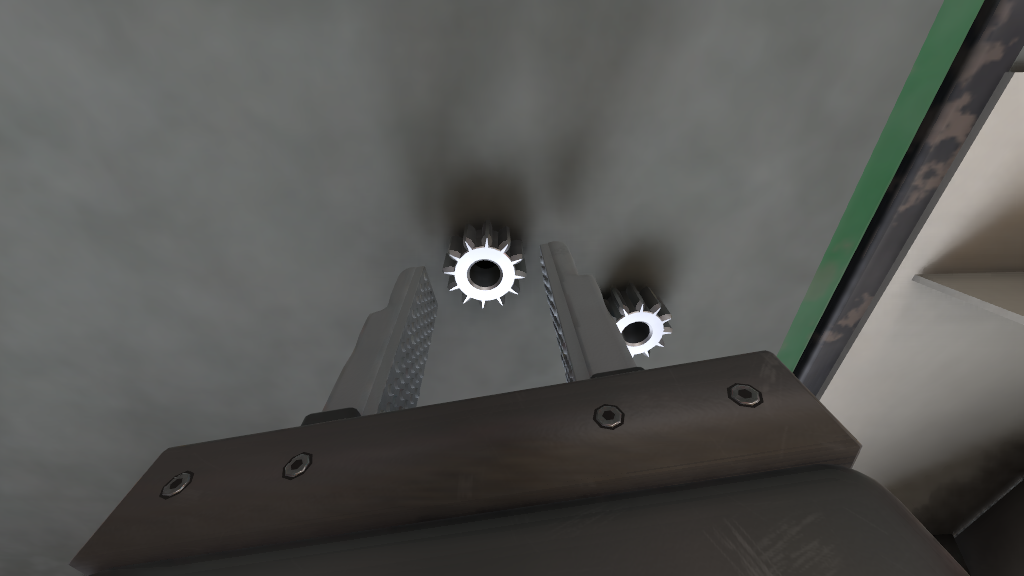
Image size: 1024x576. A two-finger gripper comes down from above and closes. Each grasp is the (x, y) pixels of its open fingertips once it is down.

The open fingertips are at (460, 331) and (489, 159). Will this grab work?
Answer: Yes

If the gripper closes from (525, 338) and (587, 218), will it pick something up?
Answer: No

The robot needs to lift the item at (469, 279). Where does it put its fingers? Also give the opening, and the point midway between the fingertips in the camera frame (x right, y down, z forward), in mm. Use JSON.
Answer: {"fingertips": [[418, 254], [549, 261]], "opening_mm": 56, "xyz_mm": [-11, -13, 161]}

